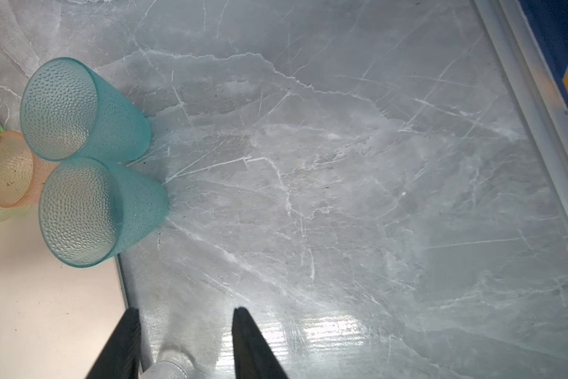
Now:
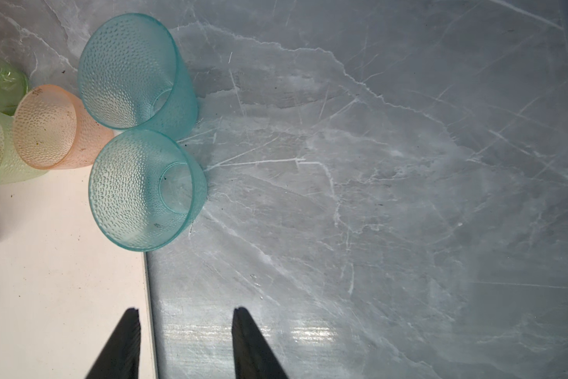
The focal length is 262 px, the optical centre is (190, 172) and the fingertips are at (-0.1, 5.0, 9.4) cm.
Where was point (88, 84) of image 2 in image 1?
[32, 125]
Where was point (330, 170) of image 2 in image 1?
[275, 163]
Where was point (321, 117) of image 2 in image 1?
[260, 114]
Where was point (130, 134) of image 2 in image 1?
[69, 164]
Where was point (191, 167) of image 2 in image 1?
[120, 184]
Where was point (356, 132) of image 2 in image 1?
[293, 123]
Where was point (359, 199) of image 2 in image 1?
[306, 186]
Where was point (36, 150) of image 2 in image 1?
[7, 190]
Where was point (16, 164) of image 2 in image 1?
out of view
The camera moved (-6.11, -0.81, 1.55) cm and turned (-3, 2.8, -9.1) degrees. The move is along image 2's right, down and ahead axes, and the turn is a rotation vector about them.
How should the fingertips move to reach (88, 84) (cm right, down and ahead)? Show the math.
Match in image 1: (32, 125)
Lens distortion: small
With the camera's turn undone = (32, 125) rotated by (3, -2.8, 9.1) degrees = (23, 82)
Shift in x = 23 - 88 = -65 px
Pixels from centre = 23 - 190 = -167 px
Depth = (focal length * move right - pixels from centre * move ahead) / shift = (262 * (-6.11) - (-167) * 1.55) / (-65) = (-1600.82 - (-258.85)) / (-65) = -1341.97 / (-65) = 20.6 cm
Right of the camera: about -8.0 cm
Down from the camera: about -6.5 cm
From the fingertips = (right, down, depth) - fingertips = (-8.0, -6.5, 20.6) - (-0.1, 5.0, 9.4) = (-7.9, -11.5, 11.2) cm
If I closed now, would that point be between the fingertips? no
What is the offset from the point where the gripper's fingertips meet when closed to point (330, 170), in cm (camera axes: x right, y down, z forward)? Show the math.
Match in image 1: (275, 163)
Lens distortion: small
With the camera's turn undone = (275, 163) rotated by (3, -2.8, 9.1) degrees = (263, 162)
Shift in x = 263 - 330 = -67 px
Pixels from centre = 263 - 190 = 73 px
Depth = (focal length * move right - pixels from centre * move ahead) / shift = (262 * (-6.11) - 73 * 1.55) / (-67) = (-1600.82 - 113.15) / (-67) = -1713.97 / (-67) = 25.6 cm
Right of the camera = (x - centre x) * depth / focal length = (330 - 190) * 25.6 / 262 = 13.7 cm
Down from the camera = (y - centre y) * depth / focal length = (170 - 172) * 25.6 / 262 = -0.2 cm
From the fingertips = (right, down, depth) - fingertips = (13.7, -0.2, 25.6) - (-0.1, 5.0, 9.4) = (13.8, -5.2, 16.2) cm
If I closed now, would that point be between the fingertips? no
